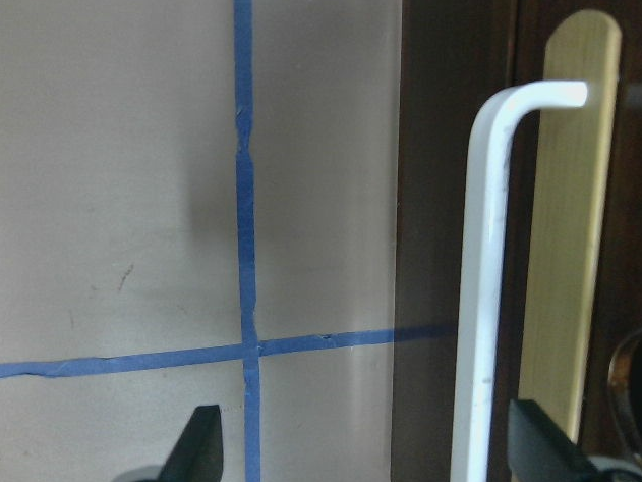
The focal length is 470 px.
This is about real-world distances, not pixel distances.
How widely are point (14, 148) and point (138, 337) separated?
0.406ft

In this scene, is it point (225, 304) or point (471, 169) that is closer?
point (471, 169)

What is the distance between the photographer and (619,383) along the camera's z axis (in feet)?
0.453

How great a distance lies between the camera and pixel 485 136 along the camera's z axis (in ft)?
0.458

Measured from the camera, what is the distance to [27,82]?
246 millimetres

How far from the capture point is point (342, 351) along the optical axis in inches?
12.43

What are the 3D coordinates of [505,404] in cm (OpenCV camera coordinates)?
(7.1, 6.3, 18.2)

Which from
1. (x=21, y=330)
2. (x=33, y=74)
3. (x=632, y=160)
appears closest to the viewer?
(x=632, y=160)

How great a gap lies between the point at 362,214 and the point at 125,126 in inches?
5.80

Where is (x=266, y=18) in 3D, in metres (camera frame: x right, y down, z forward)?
(-0.031, -0.125, 0.266)

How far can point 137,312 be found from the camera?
0.281 m

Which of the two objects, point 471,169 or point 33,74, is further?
point 33,74

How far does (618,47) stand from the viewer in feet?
0.429

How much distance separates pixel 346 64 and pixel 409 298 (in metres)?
0.146

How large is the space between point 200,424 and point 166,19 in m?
0.216

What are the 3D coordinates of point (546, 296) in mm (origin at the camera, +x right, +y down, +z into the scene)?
(77, 19, 159)

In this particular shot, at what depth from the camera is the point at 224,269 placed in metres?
0.288

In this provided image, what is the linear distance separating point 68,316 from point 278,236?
129 millimetres

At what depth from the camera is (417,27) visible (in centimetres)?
25.9

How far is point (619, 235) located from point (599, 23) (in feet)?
0.201

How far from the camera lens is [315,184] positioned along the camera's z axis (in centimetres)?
29.1

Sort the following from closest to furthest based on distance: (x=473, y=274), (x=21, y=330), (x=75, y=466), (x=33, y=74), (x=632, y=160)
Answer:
1. (x=632, y=160)
2. (x=473, y=274)
3. (x=33, y=74)
4. (x=21, y=330)
5. (x=75, y=466)
